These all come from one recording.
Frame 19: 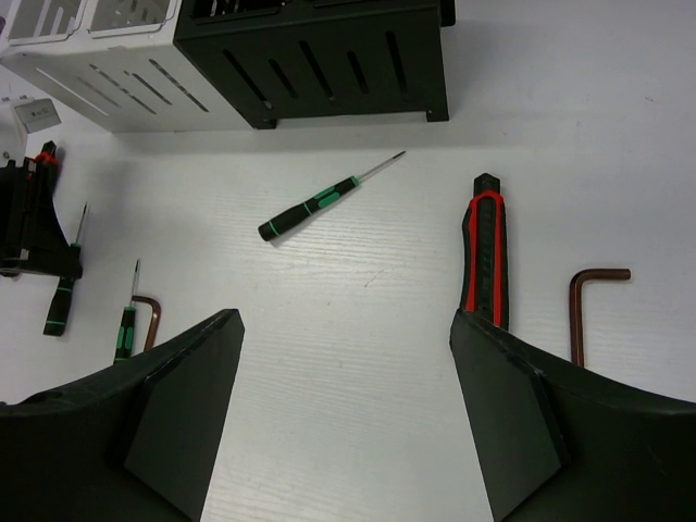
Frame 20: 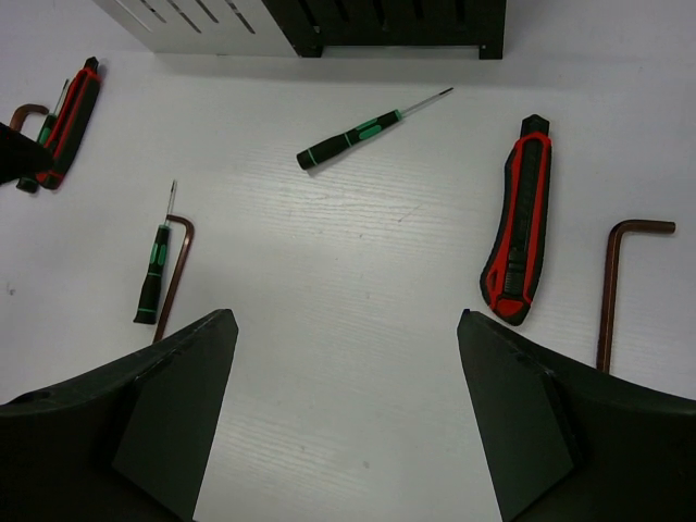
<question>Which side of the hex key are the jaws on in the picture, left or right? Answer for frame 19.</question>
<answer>Left</answer>
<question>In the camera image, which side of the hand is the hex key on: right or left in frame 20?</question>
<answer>Right</answer>
